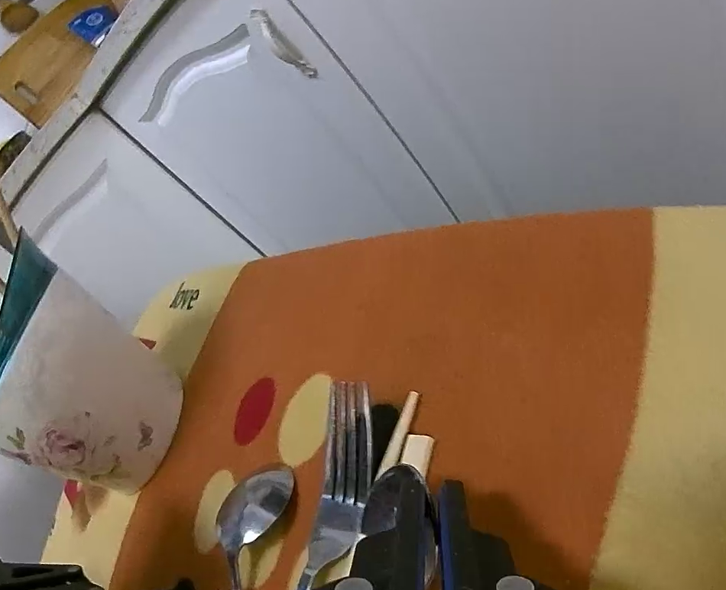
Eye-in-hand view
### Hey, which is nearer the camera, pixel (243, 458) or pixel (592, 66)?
pixel (243, 458)

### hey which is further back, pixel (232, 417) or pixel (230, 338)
pixel (230, 338)

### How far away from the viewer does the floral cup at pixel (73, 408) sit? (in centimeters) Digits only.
21.3

